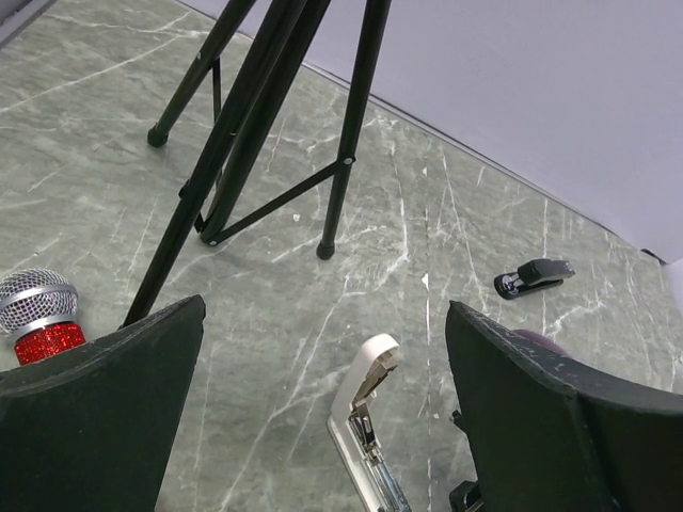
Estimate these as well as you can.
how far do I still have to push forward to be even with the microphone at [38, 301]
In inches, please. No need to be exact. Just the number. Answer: 3
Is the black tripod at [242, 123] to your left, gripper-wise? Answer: Yep
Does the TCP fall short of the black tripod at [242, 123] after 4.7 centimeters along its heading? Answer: Yep
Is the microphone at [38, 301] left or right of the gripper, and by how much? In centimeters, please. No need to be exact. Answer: 19 to the left
